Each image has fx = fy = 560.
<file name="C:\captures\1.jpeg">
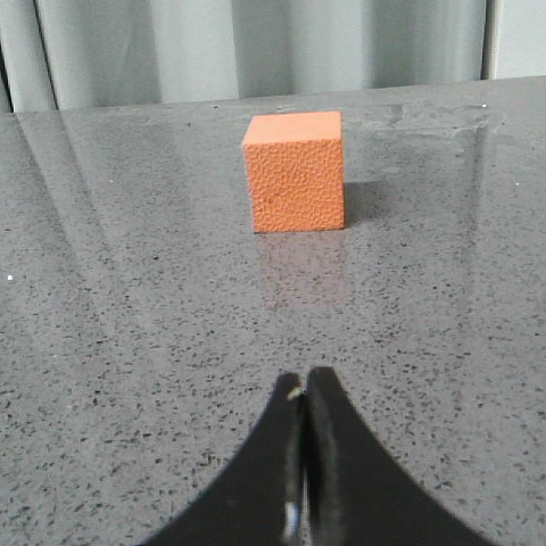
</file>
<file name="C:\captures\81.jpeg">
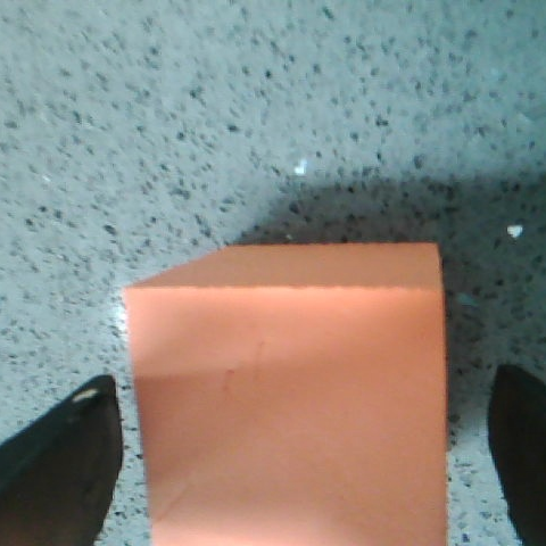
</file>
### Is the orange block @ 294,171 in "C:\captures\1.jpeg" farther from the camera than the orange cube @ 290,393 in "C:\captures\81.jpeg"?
Yes.

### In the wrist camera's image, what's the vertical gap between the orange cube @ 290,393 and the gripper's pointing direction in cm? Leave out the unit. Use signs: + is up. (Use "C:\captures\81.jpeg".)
+1.2

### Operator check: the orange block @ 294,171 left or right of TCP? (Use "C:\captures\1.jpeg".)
left

